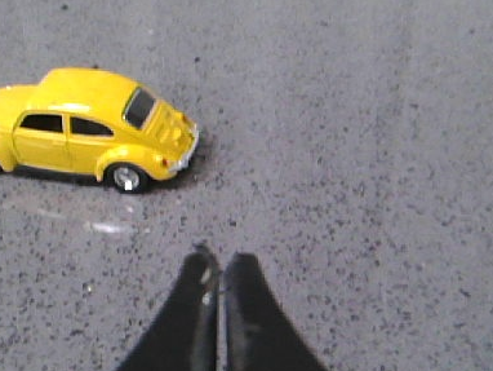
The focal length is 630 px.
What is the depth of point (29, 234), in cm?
26.2
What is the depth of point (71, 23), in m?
0.423
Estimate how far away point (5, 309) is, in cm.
23.1
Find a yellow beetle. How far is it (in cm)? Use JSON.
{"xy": [88, 120], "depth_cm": 26.9}
